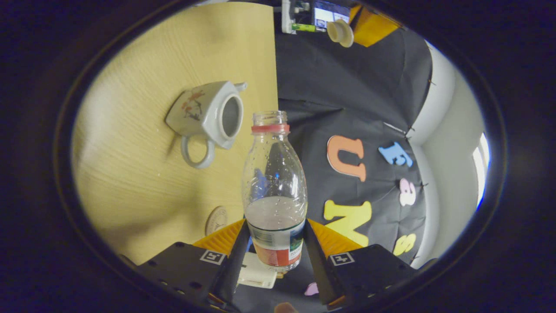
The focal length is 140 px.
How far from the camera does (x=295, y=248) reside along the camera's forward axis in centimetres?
11.6

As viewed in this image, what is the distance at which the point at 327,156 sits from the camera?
76.9cm

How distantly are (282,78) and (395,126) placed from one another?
123.8cm

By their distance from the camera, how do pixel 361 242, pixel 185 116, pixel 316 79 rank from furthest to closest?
pixel 316 79 > pixel 361 242 > pixel 185 116

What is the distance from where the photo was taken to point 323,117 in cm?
91.2

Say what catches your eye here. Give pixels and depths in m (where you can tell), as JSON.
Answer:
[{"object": "round coaster", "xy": [216, 220]}, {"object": "clear water bottle", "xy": [274, 174]}, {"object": "teapot lid", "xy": [340, 32]}, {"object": "white teapot", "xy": [208, 115], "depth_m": 0.087}]

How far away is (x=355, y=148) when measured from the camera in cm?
83.0

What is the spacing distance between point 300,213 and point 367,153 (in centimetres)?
95.5

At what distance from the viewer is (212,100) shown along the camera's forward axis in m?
0.088

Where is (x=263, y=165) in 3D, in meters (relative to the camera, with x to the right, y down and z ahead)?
(-0.011, 0.005, 0.102)

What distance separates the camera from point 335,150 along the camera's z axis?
79.8 centimetres

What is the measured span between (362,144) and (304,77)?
67.4cm

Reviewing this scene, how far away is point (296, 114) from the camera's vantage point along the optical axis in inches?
36.56

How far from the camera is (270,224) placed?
10.1cm

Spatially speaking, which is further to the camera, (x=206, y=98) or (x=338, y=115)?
(x=338, y=115)

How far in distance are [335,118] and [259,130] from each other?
970 mm

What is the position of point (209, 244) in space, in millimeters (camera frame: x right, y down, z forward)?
(-53, 74, 78)

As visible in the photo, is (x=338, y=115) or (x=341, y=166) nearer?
(x=341, y=166)
